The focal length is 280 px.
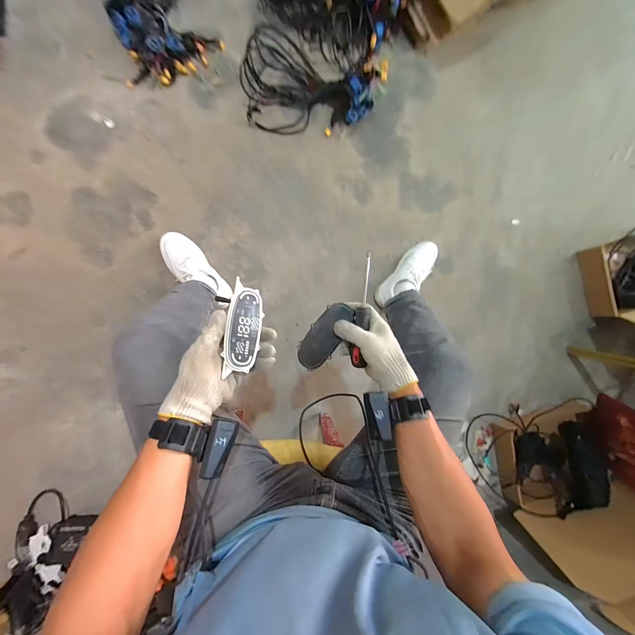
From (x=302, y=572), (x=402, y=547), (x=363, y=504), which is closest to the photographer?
(x=302, y=572)

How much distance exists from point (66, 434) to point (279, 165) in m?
1.002

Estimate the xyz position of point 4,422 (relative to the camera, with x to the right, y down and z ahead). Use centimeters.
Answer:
(-87.3, 29.1, 77.7)

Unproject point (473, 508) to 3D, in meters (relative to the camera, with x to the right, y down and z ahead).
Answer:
(0.193, 0.236, 0.344)

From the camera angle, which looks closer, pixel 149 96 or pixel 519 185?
pixel 149 96

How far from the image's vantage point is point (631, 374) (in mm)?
893

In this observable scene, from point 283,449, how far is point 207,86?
1045mm

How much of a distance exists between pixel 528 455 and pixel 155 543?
3.848 ft

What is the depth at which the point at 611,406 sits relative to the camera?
88.4cm

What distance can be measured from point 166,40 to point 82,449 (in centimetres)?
120.1

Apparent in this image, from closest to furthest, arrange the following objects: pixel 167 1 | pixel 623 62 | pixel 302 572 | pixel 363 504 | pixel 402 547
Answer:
pixel 302 572 < pixel 402 547 < pixel 363 504 < pixel 167 1 < pixel 623 62

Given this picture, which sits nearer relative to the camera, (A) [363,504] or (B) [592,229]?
(A) [363,504]

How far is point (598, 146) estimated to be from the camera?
901 mm

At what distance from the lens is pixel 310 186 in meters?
0.882

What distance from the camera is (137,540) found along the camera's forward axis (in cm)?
27.8

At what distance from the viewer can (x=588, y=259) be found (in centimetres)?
90.8

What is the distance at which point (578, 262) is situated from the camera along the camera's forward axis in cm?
93.4

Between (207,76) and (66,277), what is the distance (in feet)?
2.376

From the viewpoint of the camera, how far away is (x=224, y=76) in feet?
2.782

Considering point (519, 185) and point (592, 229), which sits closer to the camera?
point (592, 229)

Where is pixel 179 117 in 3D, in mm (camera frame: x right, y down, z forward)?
(-412, -599, 833)

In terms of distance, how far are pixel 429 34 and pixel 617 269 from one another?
91.7cm

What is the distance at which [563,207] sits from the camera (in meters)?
0.938
